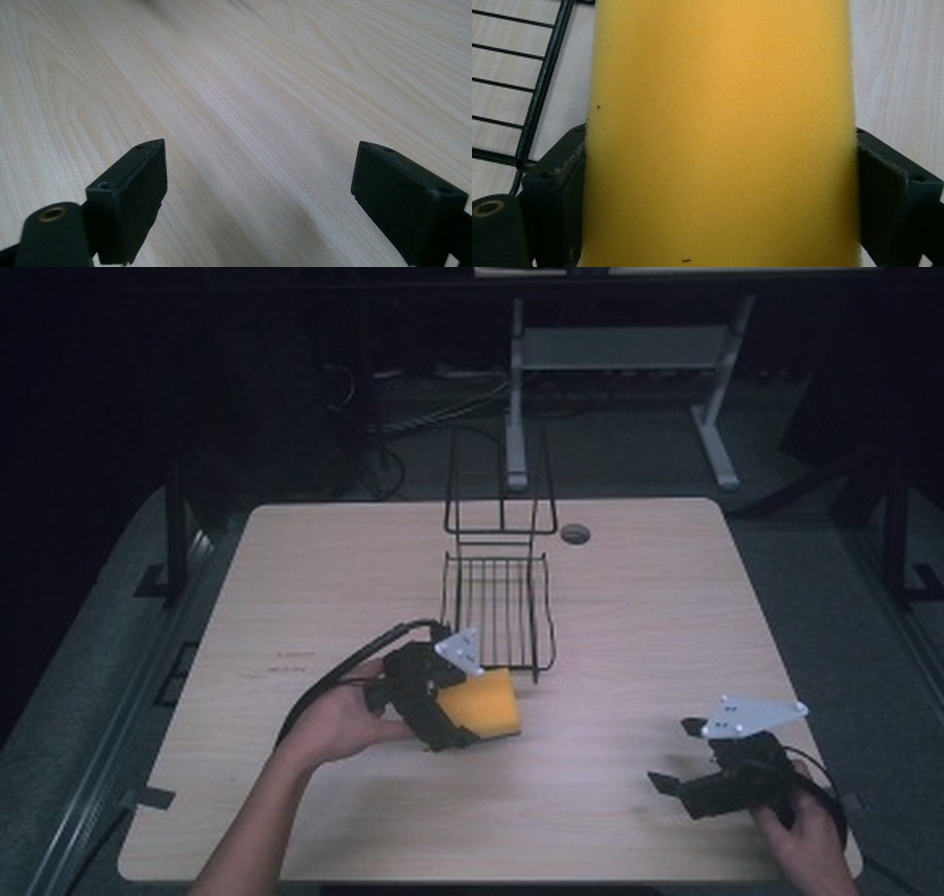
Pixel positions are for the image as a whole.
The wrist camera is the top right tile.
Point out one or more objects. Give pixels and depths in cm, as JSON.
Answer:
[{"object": "sponge", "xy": [719, 120], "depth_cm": 7.3}]

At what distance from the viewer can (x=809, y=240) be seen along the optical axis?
0.076 metres

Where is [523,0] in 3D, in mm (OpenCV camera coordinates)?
(-119, -85, 185)

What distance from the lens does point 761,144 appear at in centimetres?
7.4

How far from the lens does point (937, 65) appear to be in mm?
197

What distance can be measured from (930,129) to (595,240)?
0.199 m

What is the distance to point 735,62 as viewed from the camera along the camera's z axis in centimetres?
7.4

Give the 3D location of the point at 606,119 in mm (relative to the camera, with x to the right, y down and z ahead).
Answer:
(-25, -4, 74)

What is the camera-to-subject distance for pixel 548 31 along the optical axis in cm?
18.3

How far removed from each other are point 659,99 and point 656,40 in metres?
0.014

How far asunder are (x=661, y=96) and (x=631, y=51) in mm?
14

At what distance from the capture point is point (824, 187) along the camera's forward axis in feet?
0.255

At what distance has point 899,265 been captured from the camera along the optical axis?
7.6 centimetres

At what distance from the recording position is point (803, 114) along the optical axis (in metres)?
0.077

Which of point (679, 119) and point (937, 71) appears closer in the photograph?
point (679, 119)

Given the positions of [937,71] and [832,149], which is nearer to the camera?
[832,149]

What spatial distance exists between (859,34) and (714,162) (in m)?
0.170

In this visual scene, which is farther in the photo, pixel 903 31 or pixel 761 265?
pixel 903 31
